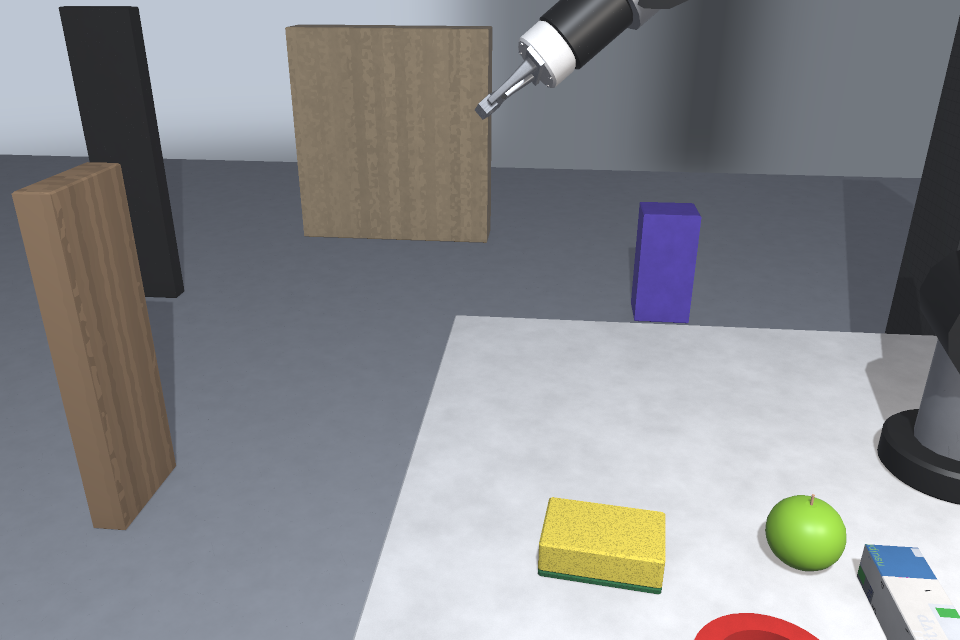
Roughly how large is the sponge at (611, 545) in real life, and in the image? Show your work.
Real size: about 10.7 cm
Edges: (540, 536), (664, 553)
Size in pixels = sqrt((664 - 540)^2 + (553 - 536)^2) = 125 px
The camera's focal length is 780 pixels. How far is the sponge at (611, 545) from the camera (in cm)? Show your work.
Depth = focal length * real size / size in pixels = 780 * 10.7 / 125 = 66.8 cm
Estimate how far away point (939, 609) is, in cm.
60.6
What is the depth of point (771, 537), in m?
0.691
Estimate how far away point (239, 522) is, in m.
1.848
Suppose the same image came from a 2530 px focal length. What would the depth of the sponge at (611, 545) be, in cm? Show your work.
Depth = focal length * real size / size in pixels = 2530 * 10.7 / 125 = 216.6 cm
